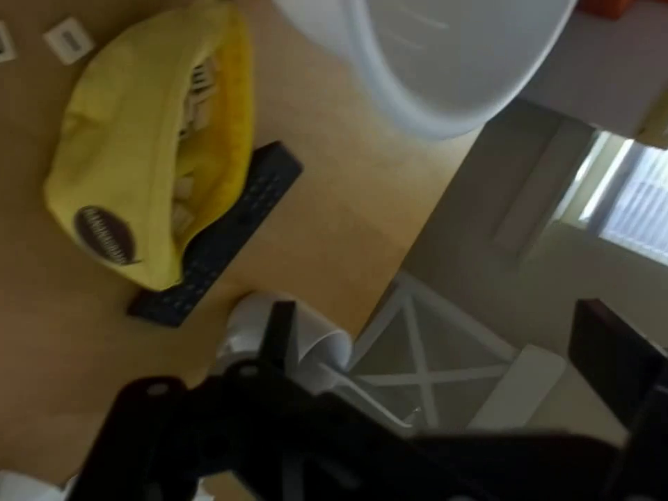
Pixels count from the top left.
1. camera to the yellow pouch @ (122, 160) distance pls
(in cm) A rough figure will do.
29 cm
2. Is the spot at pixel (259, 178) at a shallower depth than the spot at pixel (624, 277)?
yes
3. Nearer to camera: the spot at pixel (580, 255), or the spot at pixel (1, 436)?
the spot at pixel (1, 436)
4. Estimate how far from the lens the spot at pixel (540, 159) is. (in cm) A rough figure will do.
154 cm
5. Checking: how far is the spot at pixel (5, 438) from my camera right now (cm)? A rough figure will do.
36 cm
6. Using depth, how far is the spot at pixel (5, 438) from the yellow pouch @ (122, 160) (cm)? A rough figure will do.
23 cm
